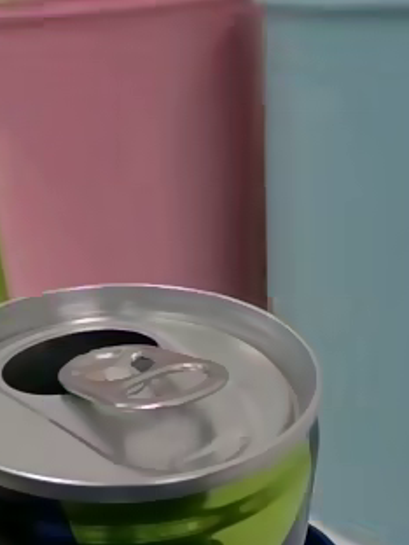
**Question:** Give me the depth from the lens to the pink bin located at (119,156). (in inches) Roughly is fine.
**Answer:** 12 inches from the camera.

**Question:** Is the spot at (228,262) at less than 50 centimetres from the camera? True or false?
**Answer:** True.

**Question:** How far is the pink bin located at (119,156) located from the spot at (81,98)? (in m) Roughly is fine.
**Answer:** Close to 0.03 metres.

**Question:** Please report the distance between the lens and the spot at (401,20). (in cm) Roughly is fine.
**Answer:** Looks like 21 centimetres.

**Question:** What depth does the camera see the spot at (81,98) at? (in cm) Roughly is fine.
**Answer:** Somewhere near 30 centimetres.

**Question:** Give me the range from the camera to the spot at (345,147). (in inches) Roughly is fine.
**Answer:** Its depth is about 9 inches.

